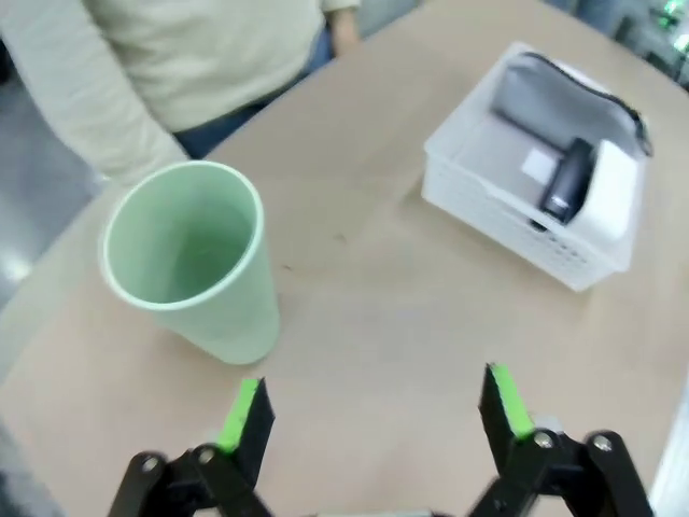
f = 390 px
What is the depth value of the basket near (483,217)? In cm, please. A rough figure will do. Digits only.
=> 36
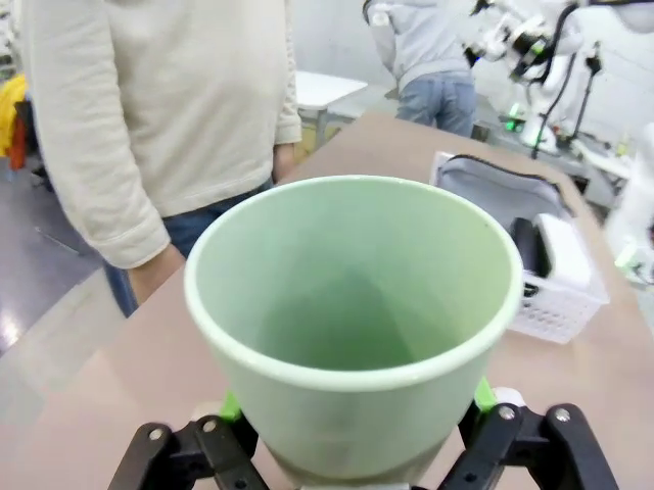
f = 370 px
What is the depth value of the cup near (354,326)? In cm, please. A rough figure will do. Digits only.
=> 14
